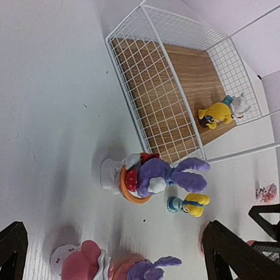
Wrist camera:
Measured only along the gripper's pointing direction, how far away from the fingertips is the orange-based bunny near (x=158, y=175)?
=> It's 0.077 m.
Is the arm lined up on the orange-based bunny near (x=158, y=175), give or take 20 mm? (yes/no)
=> no
